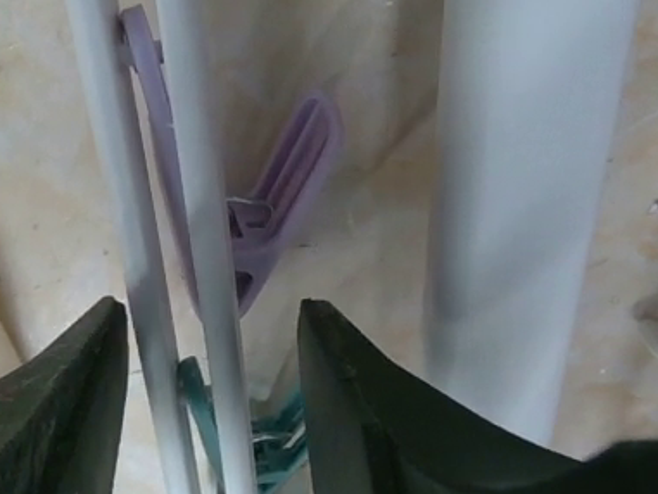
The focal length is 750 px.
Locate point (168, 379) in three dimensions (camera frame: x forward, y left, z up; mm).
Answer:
(146, 32, -26)

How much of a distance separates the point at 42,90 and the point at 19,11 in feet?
0.05

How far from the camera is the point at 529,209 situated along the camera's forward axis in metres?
0.13

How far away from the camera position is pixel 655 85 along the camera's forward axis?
15.2cm

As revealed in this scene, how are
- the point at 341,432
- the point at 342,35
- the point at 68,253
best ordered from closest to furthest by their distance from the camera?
the point at 341,432
the point at 342,35
the point at 68,253

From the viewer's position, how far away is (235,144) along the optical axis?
0.493 feet

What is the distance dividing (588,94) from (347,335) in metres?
0.05

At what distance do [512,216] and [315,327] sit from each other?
0.122 ft

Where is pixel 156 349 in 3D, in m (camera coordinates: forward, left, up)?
(0.143, 0.034, -0.020)

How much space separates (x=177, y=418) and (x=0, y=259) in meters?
0.05

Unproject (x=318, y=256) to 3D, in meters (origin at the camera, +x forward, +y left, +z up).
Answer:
(0.170, 0.003, -0.002)

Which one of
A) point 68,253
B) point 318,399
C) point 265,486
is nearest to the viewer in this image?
point 318,399

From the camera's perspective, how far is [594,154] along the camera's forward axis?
0.406ft

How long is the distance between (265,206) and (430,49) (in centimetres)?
4.4

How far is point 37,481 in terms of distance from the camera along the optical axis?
0.233ft

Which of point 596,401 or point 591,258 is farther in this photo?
point 596,401

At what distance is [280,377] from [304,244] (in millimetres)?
42

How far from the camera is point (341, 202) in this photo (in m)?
0.16

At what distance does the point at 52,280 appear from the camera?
16.7 cm

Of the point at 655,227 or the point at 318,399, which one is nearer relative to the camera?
the point at 318,399

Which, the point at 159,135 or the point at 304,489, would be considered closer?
the point at 159,135

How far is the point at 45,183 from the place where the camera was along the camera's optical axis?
151 mm

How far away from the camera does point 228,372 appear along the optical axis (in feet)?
0.47
